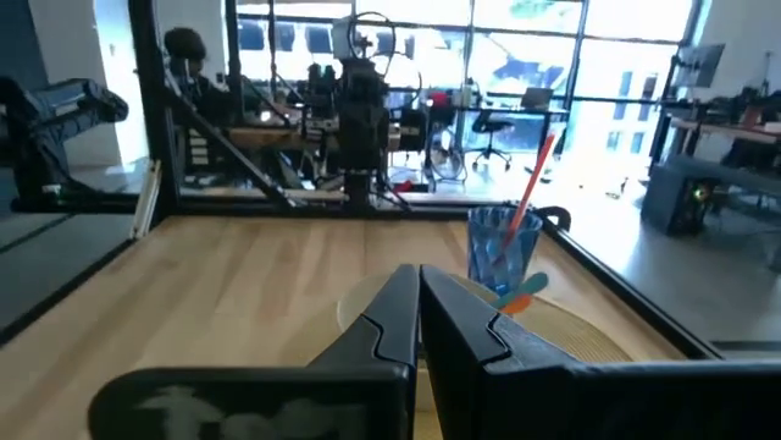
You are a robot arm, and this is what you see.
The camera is 28.5 cm above the table.
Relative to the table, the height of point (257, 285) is 0.0 cm.
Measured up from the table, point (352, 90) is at 24.7 cm.
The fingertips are 22.9 cm off the table.
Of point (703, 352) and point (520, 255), point (703, 352) is lower.
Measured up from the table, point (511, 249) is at 9.2 cm.
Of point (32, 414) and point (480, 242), point (480, 242) is higher.
